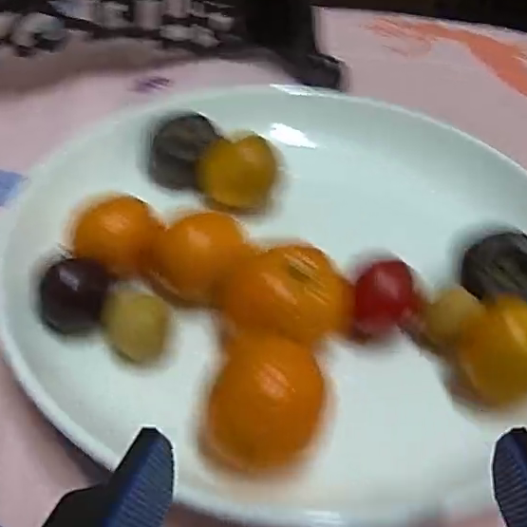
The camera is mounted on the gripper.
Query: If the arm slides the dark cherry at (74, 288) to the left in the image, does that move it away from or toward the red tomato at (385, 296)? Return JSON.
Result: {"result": "away from"}
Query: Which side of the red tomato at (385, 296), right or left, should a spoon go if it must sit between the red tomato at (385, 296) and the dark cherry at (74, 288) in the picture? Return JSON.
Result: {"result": "left"}
